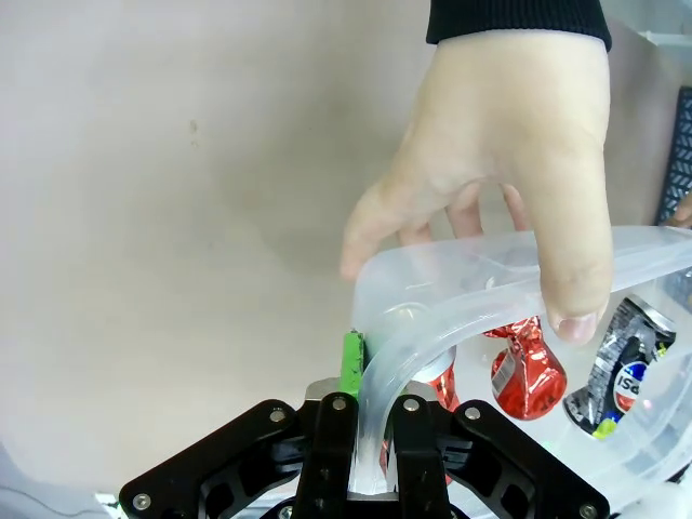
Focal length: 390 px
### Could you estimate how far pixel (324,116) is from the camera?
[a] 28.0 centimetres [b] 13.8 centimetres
a

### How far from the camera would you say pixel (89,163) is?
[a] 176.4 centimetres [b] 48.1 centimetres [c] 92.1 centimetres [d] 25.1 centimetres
d

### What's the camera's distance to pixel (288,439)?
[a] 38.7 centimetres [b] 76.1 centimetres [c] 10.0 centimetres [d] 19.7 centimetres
c

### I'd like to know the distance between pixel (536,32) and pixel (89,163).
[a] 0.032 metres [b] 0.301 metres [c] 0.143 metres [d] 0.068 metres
b

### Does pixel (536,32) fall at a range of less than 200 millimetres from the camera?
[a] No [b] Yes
b

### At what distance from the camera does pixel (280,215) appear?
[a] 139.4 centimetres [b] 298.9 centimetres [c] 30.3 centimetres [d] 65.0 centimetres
c

